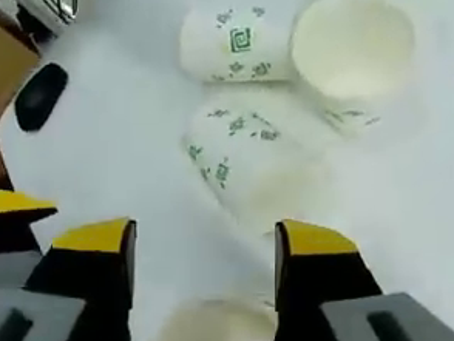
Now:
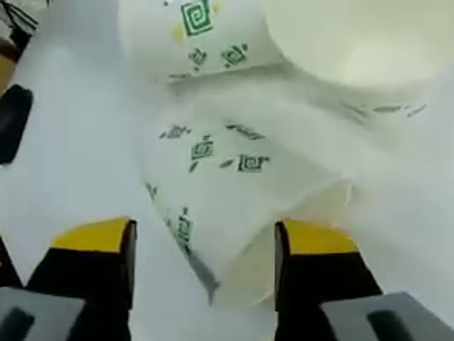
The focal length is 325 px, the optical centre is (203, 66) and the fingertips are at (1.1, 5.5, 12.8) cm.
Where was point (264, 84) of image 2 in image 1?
[275, 92]
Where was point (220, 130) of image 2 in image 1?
[249, 116]
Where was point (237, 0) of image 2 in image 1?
[270, 33]
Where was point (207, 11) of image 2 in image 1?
[249, 37]
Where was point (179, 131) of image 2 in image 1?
[221, 113]
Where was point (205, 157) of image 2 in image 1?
[240, 129]
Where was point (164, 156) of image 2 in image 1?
[210, 128]
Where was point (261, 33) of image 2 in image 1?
[284, 58]
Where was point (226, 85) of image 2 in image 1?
[250, 89]
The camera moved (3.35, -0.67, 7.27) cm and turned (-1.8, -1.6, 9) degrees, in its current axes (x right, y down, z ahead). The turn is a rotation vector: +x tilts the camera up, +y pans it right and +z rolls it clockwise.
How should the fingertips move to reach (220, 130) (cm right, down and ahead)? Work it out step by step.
In image 1: (249, 116)
Lens distortion: small
Without the rotation = (249, 116) rotated by (1.8, 1.6, -9) degrees = (265, 97)
Shift in x = 265 − 220 = 45 px
Pixels from centre = 265 − 203 = 62 px
Depth = (focal length × move right − pixels from centre × move ahead) ÷ shift = (325 × 3.35 − 62 × 7.27) ÷ 45 = (1088.75 − 450.74) ÷ 45 = 638.01 ÷ 45 = 14.2 cm
Right of the camera = (x − centre x) × depth ÷ focal length = (220 − 203) × 14.2 ÷ 325 = 0.7 cm
Down from the camera = (y − centre y) × depth ÷ focal length = (130 − 66) × 14.2 ÷ 325 = 2.8 cm
From the fingertips = (right, down, depth) − fingertips = (0.7, 2.8, 14.2) − (1.1, 5.5, 12.8) = (-0.4, -2.7, 1.4) cm
Between the fingers? no
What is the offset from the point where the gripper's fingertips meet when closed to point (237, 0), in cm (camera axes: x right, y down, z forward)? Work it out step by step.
In image 1: (270, 33)
Lens distortion: small
Without the rotation = (270, 33) rotated by (1.8, 1.6, -9) degrees = (273, 12)
Shift in x = 273 − 237 = 36 px
Pixels from centre = 273 − 203 = 70 px
Depth = (focal length × move right − pixels from centre × move ahead) ÷ shift = (325 × 3.35 − 70 × 7.27) ÷ 36 = (1088.75 − 508.9) ÷ 36 = 579.85 ÷ 36 = 16.1 cm
Right of the camera = (x − centre x) × depth ÷ focal length = (237 − 203) × 16.1 ÷ 325 = 1.7 cm
Down from the camera = (y − centre y) × depth ÷ focal length = (0 − 66) × 16.1 ÷ 325 = -3.3 cm
From the fingertips = (right, down, depth) − fingertips = (1.7, -3.3, 16.1) − (1.1, 5.5, 12.8) = (0.6, -8.8, 3.3) cm
Between the fingers? no
